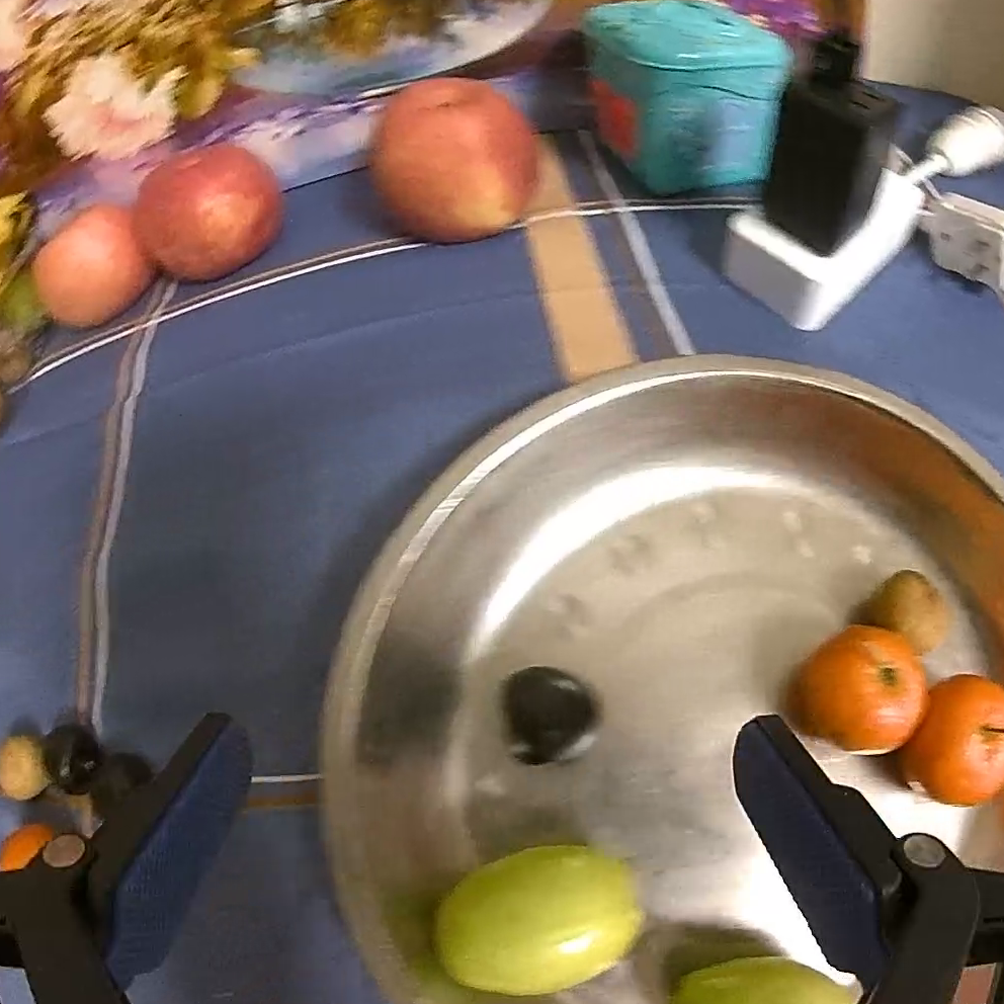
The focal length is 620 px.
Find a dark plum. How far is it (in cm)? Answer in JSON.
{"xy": [548, 715], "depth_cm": 15.7}
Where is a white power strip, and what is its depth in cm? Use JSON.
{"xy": [825, 249], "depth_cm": 19.0}
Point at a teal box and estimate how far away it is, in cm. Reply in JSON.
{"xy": [682, 90], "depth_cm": 19.8}
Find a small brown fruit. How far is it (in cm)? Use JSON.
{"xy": [907, 608], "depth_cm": 14.9}
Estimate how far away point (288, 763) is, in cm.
17.9
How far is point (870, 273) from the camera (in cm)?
21.9
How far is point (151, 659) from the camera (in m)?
0.20
